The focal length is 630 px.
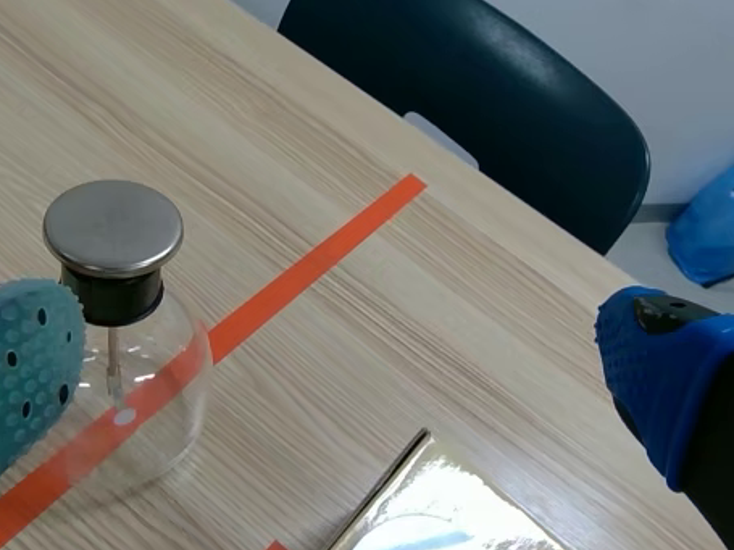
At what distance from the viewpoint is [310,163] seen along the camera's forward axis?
528 mm

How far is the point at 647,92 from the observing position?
4.476 feet

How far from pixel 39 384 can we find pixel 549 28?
4.029ft

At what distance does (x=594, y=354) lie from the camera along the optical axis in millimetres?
478

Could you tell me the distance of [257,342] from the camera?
405mm

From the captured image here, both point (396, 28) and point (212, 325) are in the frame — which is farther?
point (396, 28)

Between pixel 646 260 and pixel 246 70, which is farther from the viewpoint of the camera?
pixel 646 260

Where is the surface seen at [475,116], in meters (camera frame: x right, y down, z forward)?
(0.111, -0.162, 0.648)

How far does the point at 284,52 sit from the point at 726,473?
2.000ft

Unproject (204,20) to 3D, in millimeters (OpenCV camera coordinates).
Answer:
(-157, -246, 620)

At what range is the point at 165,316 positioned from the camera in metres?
0.280

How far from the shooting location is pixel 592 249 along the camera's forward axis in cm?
58.5

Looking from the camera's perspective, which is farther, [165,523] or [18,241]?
[18,241]

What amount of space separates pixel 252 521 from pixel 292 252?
194 mm

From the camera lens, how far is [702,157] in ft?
5.260

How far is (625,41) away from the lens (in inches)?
48.78

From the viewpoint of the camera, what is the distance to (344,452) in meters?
0.372

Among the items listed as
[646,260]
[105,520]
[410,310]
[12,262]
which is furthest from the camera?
[646,260]

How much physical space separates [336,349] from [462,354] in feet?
0.299

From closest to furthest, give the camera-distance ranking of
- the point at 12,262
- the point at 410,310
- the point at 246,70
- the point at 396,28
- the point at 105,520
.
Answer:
the point at 105,520
the point at 12,262
the point at 410,310
the point at 246,70
the point at 396,28

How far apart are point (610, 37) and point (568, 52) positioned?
0.091m

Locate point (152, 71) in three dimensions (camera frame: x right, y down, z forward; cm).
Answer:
(-18.2, -17.3, 54.8)

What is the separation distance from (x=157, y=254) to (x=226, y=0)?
50.1 cm
